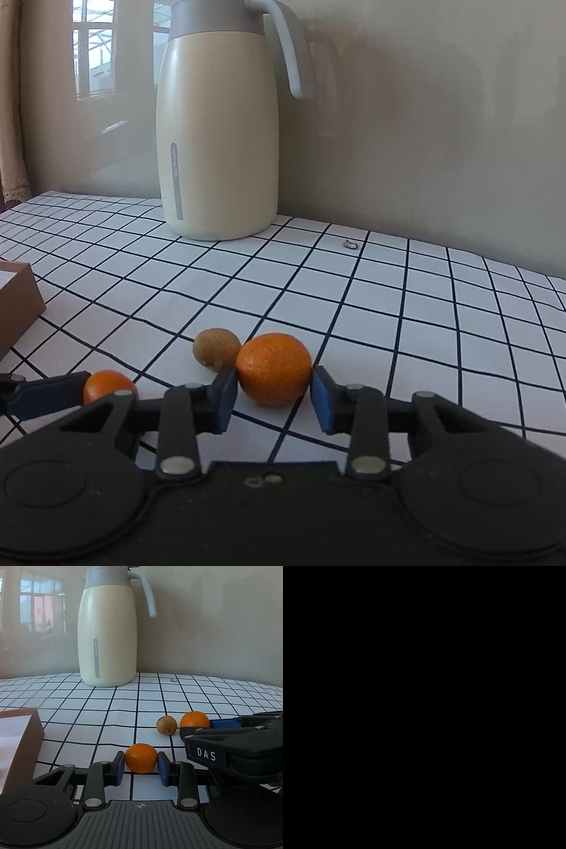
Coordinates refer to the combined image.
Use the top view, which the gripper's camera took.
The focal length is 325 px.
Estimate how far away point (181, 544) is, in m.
0.04
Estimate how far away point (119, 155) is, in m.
0.47
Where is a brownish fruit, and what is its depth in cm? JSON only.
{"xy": [216, 349], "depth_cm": 18.0}
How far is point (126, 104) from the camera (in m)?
0.41
